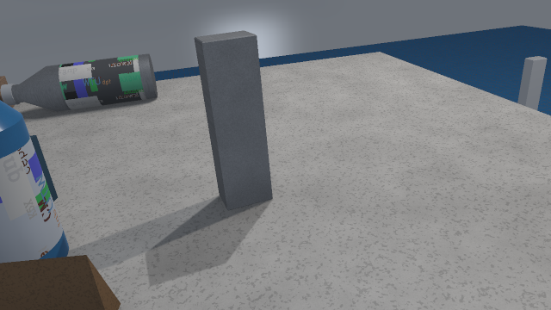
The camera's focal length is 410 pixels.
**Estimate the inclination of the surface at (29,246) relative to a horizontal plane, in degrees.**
90

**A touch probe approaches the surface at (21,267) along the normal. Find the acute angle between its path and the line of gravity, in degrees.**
90

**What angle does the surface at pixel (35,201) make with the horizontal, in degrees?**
90

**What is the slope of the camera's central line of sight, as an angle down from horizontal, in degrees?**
24

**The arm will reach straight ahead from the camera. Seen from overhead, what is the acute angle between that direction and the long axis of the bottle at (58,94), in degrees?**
79

